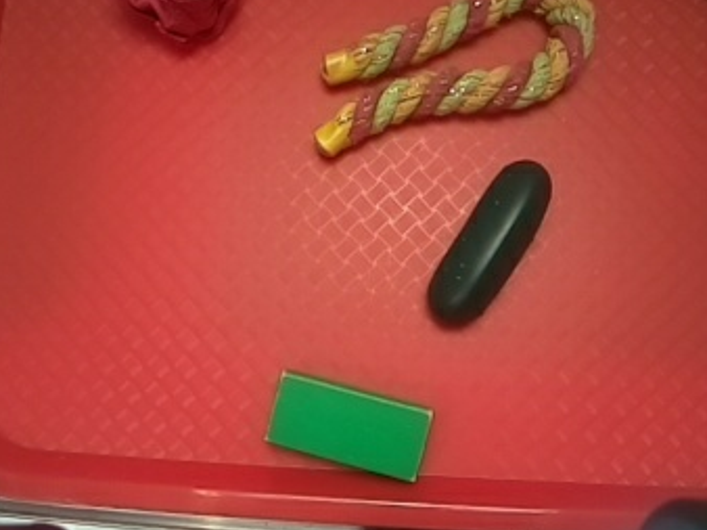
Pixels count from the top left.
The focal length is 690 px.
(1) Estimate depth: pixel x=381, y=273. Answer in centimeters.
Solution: Around 29.0 centimeters.
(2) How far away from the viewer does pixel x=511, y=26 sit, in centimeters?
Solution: Around 30.9 centimeters.
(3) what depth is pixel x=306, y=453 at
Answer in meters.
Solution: Around 0.269 meters.
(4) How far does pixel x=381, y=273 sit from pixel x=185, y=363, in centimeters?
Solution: Around 9.0 centimeters.
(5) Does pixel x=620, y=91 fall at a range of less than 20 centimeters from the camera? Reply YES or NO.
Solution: NO.
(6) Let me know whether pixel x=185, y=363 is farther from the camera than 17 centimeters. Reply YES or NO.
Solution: YES.
